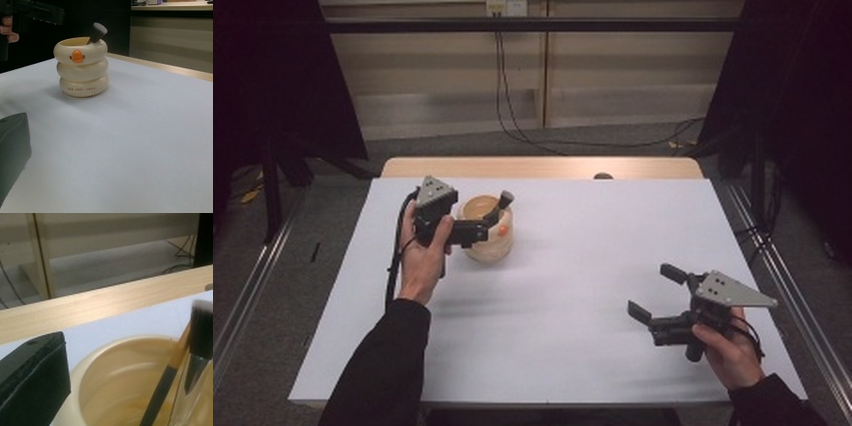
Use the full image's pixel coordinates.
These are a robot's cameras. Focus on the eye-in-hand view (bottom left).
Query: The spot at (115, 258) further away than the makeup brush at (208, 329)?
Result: yep
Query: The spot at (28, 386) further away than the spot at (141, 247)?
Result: nope
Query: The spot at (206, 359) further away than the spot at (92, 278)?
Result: nope
